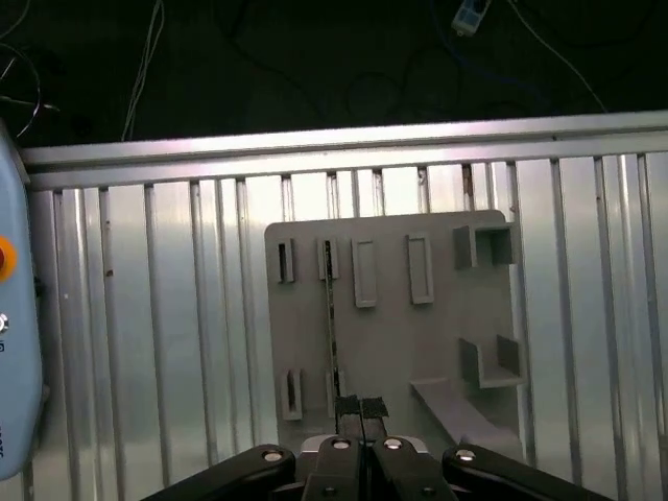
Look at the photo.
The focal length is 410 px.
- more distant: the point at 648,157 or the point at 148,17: The point at 148,17
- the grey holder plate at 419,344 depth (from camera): 35.2 cm
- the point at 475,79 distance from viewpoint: 119.3 cm
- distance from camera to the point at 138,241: 35.8 cm
